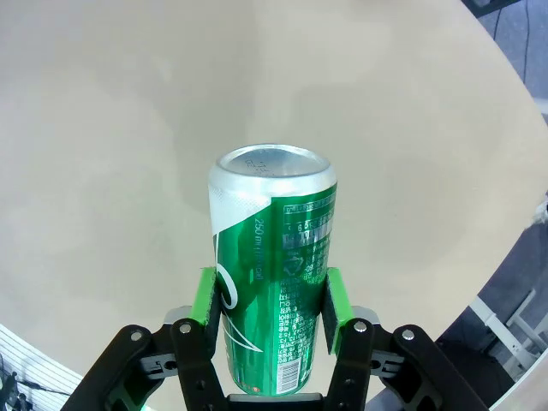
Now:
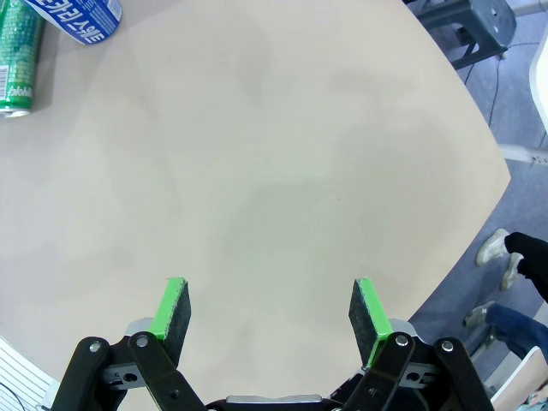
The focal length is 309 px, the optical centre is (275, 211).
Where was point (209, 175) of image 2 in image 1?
hidden
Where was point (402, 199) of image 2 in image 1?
[457, 205]
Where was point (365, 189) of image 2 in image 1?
[420, 202]
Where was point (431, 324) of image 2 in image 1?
hidden
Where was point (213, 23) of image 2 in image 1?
[233, 47]
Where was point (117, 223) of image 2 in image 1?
[174, 272]
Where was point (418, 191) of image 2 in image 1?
[472, 194]
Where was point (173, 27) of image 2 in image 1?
[188, 60]
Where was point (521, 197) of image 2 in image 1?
out of view
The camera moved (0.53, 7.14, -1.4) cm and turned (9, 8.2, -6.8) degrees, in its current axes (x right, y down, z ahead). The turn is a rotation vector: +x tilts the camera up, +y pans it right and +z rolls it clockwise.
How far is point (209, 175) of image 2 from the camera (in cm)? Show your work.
Same point in image 1: hidden, so can't triangulate
Depth by eye: about 26.3 cm
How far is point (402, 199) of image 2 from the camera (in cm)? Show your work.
Same point in image 1: (457, 205)
Lens distortion: too large to triangulate
Depth by eye: about 30.9 cm
